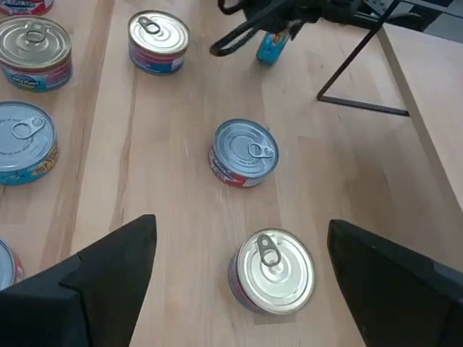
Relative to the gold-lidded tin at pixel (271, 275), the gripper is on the left.
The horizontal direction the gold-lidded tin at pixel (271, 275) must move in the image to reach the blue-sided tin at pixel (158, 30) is left.
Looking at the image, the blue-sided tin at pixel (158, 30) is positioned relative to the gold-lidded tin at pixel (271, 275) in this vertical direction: up.
